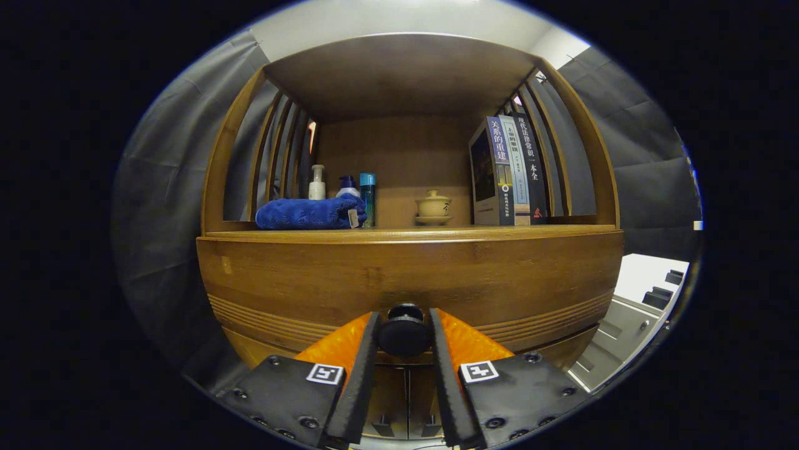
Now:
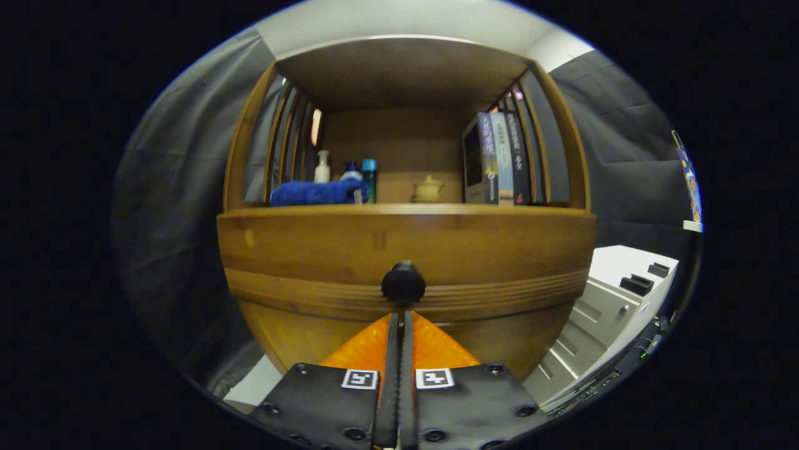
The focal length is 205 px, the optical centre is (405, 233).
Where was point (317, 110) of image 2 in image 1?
[311, 120]
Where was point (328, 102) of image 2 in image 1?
[323, 111]
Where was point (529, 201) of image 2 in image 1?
[548, 216]
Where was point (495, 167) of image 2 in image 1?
[509, 178]
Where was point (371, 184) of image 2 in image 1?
[369, 200]
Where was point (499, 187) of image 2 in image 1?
[514, 201]
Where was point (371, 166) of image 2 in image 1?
[369, 181]
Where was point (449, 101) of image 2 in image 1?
[452, 107]
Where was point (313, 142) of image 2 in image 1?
[307, 155]
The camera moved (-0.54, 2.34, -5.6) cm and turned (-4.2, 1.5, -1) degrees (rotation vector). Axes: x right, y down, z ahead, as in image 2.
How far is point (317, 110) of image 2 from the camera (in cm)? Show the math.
In image 1: (311, 120)
Lens distortion: too large to triangulate
Depth by eye ≈ 51.1 cm
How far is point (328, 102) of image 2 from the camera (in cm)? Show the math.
In image 1: (323, 111)
Lens distortion: too large to triangulate
Depth by eye ≈ 49.3 cm
